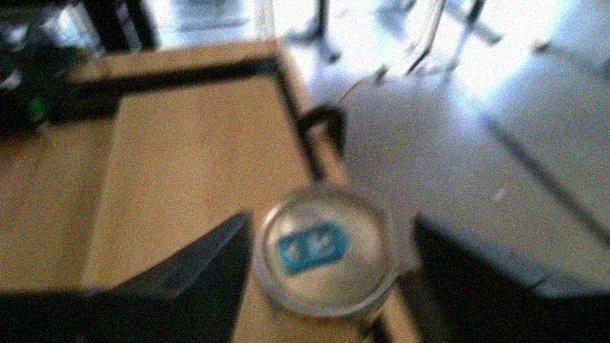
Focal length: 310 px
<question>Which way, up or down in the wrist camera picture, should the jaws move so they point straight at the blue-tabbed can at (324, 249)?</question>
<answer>down</answer>
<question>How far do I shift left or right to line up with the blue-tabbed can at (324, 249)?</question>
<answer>5 millimeters left</answer>
